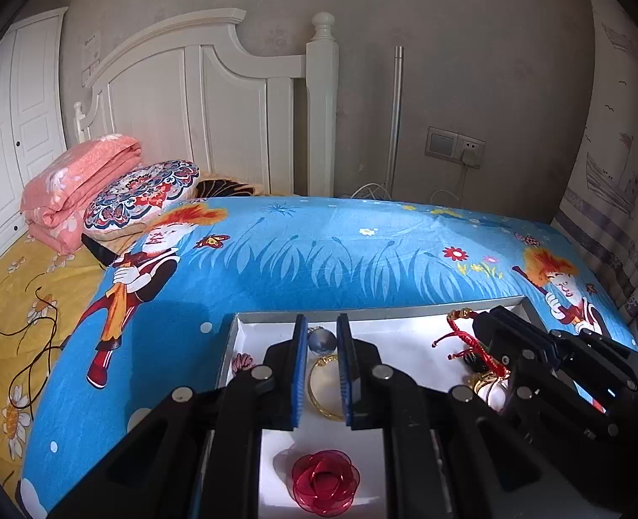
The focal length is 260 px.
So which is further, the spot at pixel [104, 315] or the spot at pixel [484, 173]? Of the pair the spot at pixel [104, 315] and the spot at pixel [484, 173], the one farther out is the spot at pixel [484, 173].
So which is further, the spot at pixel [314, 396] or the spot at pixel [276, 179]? Of the pair the spot at pixel [314, 396] and the spot at pixel [276, 179], the one farther out is the spot at pixel [276, 179].
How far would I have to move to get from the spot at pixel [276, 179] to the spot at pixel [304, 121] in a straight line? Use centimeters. The spot at pixel [276, 179] and the spot at pixel [304, 121] are 21.0 centimeters apart.
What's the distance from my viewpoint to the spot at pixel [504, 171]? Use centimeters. In camera coordinates, the spot at pixel [504, 171] has a depth of 59.8 centimeters.
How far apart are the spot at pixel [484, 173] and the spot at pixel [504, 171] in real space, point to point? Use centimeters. The straight-line distance between the spot at pixel [484, 173] and the spot at pixel [504, 171] is 6.9 centimeters.
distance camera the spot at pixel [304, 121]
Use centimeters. Along the camera's viewing axis, the spot at pixel [304, 121] is 67.2 centimeters out.
